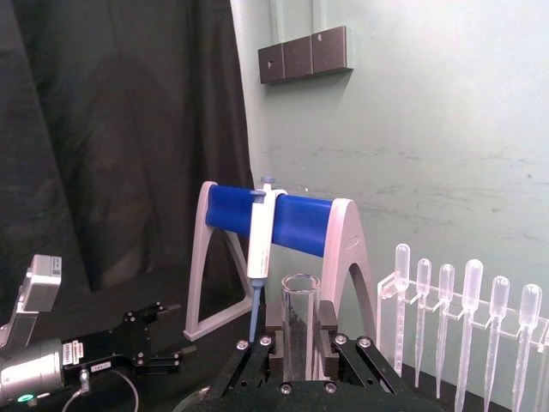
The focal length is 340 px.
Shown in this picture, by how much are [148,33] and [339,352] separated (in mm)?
875

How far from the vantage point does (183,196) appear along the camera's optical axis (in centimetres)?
92.6

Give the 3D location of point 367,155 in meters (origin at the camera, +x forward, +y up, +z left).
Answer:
(0.784, 0.118, -0.218)

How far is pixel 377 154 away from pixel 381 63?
194mm

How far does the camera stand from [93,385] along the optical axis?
1.670 feet

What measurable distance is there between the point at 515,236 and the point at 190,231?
0.762 meters

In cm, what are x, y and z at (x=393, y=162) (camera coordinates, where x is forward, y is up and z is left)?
(74.8, 9.8, -26.5)

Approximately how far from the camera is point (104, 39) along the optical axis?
2.422ft

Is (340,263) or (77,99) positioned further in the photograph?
(77,99)

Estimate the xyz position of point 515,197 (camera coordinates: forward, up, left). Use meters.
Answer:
(0.610, 0.016, -0.441)

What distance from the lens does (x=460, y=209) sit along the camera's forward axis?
26.74 inches

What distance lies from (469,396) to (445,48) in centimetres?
58.3

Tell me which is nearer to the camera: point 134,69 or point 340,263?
point 340,263

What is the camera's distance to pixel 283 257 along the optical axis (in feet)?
3.466

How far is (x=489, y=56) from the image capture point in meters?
0.588

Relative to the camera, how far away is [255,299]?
0.469m

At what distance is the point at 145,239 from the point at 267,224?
546mm

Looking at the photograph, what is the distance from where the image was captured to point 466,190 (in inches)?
26.08

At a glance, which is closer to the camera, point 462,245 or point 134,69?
point 462,245

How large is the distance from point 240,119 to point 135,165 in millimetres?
316

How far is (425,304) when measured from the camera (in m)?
0.355

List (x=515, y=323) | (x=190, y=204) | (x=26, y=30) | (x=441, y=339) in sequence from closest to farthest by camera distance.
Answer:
(x=515, y=323), (x=441, y=339), (x=26, y=30), (x=190, y=204)

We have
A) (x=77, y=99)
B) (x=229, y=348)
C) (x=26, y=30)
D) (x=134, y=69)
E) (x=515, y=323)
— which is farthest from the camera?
(x=134, y=69)
